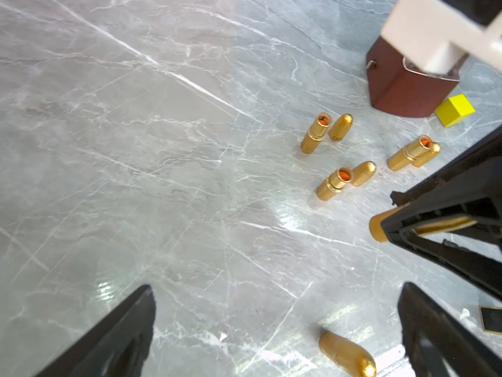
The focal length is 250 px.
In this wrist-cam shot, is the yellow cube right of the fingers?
yep
